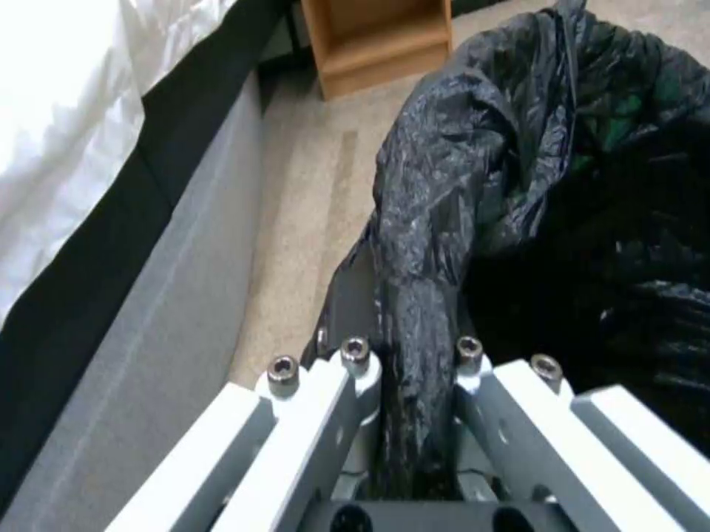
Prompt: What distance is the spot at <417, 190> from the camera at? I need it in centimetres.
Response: I'd say 10.8 cm.

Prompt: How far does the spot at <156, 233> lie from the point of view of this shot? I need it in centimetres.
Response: Roughly 47.7 cm from the viewpoint.

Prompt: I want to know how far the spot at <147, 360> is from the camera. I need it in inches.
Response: 15.7 in.

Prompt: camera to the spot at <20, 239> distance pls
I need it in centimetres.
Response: Close to 26.8 cm.

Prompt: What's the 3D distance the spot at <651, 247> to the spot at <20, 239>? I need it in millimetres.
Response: It's about 410 mm.

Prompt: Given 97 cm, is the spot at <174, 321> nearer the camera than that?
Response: yes

